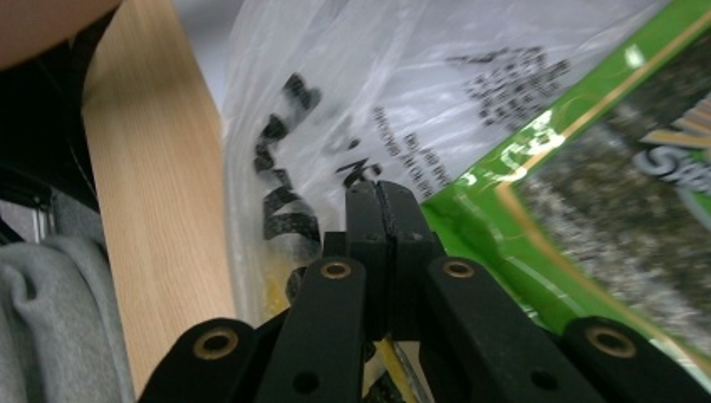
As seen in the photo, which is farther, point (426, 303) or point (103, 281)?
point (103, 281)

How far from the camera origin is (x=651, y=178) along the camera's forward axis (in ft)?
0.311

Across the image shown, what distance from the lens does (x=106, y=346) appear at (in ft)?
0.617

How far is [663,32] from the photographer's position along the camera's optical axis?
0.102m

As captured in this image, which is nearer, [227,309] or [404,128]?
[404,128]

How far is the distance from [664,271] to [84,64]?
351mm

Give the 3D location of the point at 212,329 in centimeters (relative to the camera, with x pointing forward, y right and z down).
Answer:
(6.0, -2.4, 2.1)

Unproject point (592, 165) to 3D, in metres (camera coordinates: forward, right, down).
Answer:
(0.100, 0.066, -0.010)

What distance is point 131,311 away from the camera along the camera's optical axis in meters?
0.182

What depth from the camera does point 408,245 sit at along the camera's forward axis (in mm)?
78

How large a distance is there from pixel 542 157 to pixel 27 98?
0.361m

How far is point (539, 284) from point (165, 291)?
0.541 ft

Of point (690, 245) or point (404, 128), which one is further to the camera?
point (404, 128)

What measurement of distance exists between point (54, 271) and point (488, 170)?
0.257 meters

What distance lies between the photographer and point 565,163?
10.2cm

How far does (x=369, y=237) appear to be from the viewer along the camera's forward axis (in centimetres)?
8.1

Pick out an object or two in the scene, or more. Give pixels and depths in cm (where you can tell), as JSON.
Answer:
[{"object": "printed film", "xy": [352, 108]}, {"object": "packet", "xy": [586, 193], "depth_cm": 9.8}]

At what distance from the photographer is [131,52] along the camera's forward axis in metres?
0.257
